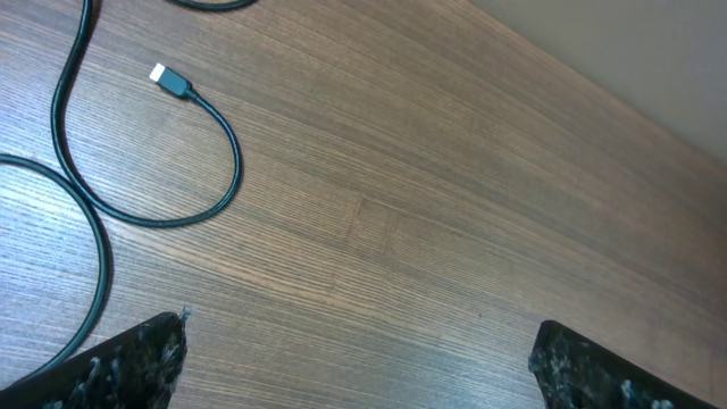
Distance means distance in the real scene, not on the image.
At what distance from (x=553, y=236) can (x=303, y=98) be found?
0.294 meters

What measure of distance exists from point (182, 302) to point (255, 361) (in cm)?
6.5

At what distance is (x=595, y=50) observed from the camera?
0.446 meters

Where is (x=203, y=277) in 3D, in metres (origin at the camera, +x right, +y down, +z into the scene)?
(-0.113, 0.051, 0.258)

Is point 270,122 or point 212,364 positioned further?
point 270,122

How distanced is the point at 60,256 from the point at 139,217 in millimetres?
49

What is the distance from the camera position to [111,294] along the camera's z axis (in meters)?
0.235

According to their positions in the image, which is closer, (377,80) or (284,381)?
(284,381)

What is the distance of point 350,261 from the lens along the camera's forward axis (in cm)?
30.1

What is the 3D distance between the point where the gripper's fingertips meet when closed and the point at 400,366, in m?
0.224

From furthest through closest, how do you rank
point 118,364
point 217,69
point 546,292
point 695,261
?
point 695,261 > point 546,292 > point 217,69 > point 118,364

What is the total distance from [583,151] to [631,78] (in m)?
0.126

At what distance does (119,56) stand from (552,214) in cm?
42.5

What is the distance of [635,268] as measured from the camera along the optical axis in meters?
0.431

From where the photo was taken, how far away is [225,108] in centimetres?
29.2

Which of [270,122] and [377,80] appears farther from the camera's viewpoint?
[377,80]

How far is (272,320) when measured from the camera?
268 mm

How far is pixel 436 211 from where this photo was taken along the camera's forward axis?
0.344 metres

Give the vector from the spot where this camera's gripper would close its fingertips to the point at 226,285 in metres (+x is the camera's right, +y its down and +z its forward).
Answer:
(-0.098, 0.023, 0.167)

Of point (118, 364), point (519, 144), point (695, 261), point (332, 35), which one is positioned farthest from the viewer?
point (695, 261)

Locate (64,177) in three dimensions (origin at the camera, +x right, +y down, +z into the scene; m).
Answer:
(-0.197, -0.018, 0.239)

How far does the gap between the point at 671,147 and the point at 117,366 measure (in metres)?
0.674

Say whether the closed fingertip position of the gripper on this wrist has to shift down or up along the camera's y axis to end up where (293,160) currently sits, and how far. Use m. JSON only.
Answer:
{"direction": "up", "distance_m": 0.071}

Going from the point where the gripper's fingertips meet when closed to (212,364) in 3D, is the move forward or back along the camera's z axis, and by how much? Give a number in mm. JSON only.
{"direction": "forward", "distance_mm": 152}

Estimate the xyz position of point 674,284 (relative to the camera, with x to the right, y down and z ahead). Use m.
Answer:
(0.383, 0.098, 0.451)

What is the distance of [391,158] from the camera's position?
0.339 metres

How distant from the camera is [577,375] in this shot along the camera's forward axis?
7.8 centimetres
